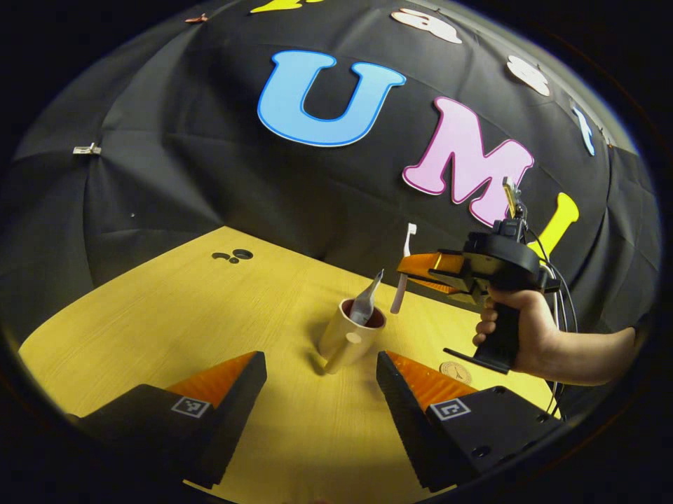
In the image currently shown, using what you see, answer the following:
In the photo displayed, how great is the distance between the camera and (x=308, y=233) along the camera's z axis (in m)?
0.611

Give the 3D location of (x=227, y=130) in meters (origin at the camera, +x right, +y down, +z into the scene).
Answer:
(-0.265, -0.348, 0.436)

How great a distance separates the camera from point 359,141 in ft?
1.502

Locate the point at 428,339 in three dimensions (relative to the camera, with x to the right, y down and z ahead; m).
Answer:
(0.213, 0.224, 0.449)

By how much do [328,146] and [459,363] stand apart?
62.7 centimetres

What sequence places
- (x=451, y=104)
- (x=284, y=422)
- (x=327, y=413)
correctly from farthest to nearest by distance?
(x=451, y=104) > (x=327, y=413) > (x=284, y=422)

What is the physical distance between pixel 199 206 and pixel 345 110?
487mm

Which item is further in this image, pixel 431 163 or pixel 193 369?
pixel 431 163

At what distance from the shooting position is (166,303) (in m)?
0.273

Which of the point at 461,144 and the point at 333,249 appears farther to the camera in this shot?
the point at 333,249

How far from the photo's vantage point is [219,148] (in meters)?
0.462

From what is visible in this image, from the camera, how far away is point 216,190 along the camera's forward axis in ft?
1.747

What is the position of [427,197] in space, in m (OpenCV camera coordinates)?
(0.229, -0.154, 0.515)

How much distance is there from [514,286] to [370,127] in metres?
0.450

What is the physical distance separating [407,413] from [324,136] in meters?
0.536

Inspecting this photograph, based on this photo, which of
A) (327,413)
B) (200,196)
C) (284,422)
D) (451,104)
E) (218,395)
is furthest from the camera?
(200,196)

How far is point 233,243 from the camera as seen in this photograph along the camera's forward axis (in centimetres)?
54.8

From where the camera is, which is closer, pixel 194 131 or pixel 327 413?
pixel 327 413

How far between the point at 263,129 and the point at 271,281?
406 millimetres

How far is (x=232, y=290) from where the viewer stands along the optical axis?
1.249ft

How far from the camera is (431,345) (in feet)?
1.402

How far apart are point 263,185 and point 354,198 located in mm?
233

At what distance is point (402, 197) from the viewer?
521 mm
